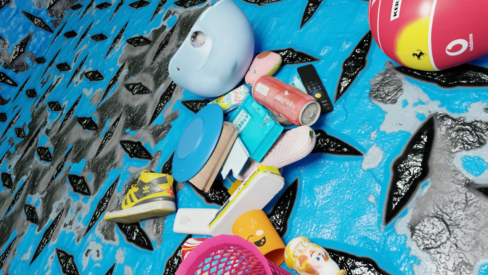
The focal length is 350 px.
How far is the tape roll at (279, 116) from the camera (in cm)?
81.8
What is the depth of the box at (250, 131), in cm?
81.2
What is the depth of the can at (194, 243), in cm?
75.0
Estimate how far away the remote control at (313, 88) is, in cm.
81.0
